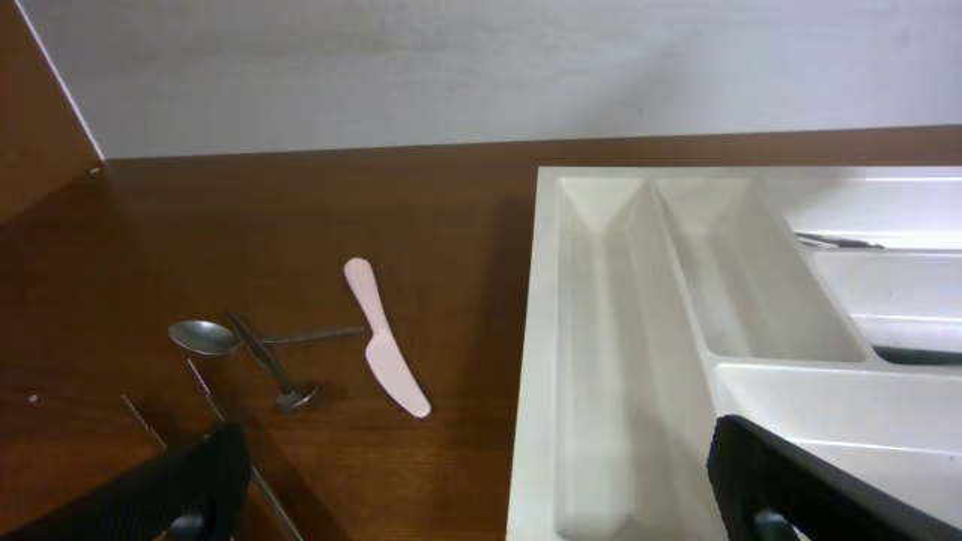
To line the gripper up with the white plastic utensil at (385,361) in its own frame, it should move 65 millimeters left and 123 millimeters down.
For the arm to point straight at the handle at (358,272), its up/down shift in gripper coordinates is 105 millimeters down.
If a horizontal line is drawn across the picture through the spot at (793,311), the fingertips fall below it.
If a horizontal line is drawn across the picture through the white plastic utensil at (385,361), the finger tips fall below it.
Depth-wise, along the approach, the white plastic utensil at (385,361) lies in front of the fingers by 193 millimeters.
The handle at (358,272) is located 325 millimeters from the end effector's fingertips.
